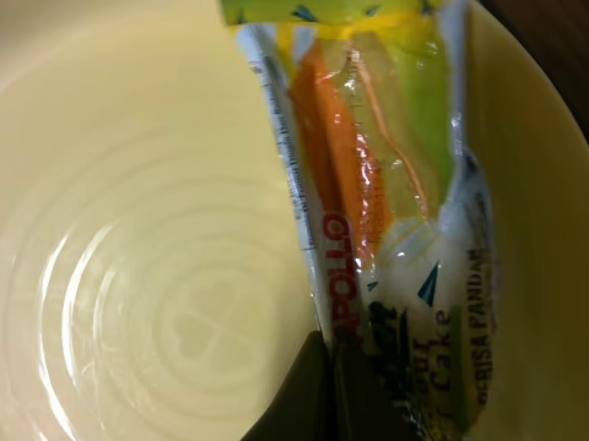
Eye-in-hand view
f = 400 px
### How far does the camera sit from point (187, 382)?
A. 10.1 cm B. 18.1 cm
A.

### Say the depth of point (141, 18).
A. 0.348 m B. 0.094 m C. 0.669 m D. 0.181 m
B.

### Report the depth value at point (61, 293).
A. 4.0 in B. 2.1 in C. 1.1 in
A.

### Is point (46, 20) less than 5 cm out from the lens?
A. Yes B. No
B.

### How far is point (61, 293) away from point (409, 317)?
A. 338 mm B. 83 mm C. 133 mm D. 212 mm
B.

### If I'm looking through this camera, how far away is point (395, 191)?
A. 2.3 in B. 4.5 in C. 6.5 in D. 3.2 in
D.

